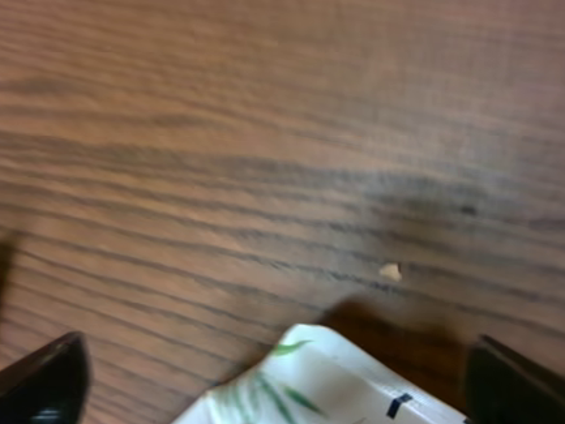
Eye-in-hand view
- When you look at this picture and think about how far things are from the camera, which would you say is nearer, the spot at pixel (x=15, y=21) or the spot at pixel (x=235, y=76)? Tell me briefly.
- Should be the spot at pixel (x=235, y=76).
- Does the spot at pixel (x=174, y=161) fall at a range of less than 200 millimeters from the camera? (yes/no)
- Yes.
- From the viewpoint of this shot, is the spot at pixel (x=393, y=84) under 200 millimeters away? (yes/no)
- Yes.
- Depth ordering question: the spot at pixel (x=501, y=25) in front of the spot at pixel (x=165, y=215) relative to the camera? (yes/no)
- Yes.
